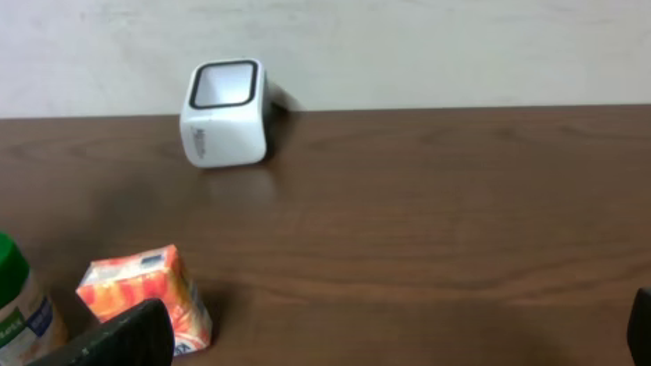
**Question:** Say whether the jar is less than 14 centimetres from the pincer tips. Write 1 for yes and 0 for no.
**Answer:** 0

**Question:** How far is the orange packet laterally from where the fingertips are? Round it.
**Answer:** Left: 15 centimetres.

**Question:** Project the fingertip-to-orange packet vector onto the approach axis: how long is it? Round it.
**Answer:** ~13 centimetres.

